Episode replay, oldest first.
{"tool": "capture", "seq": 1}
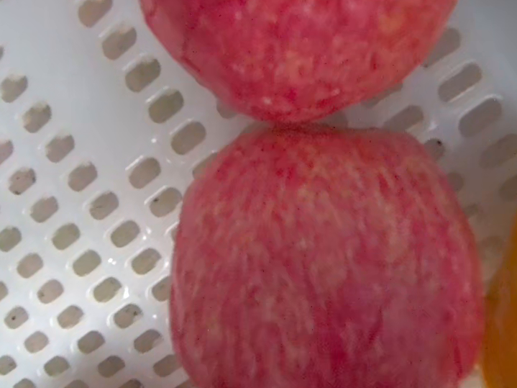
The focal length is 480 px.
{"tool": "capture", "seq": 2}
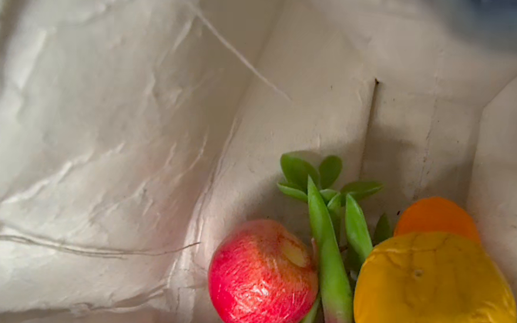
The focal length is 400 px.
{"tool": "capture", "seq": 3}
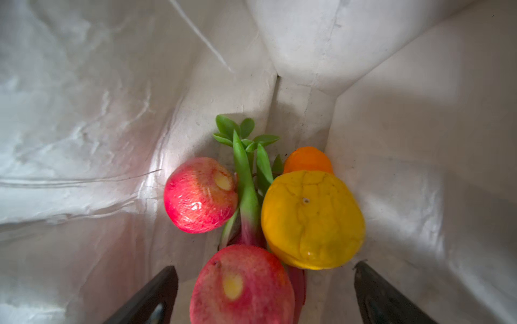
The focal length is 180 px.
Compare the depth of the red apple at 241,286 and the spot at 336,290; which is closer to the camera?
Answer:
The red apple at 241,286
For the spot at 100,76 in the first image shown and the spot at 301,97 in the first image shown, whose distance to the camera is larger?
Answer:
The spot at 100,76 in the first image shown
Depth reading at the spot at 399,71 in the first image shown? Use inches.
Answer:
3.0 inches
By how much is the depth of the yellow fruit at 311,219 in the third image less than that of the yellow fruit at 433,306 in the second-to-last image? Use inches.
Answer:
1.2 inches
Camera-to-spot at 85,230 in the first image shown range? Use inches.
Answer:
5.6 inches
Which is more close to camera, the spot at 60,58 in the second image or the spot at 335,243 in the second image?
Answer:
The spot at 60,58 in the second image
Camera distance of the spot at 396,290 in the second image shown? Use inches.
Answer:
5.2 inches
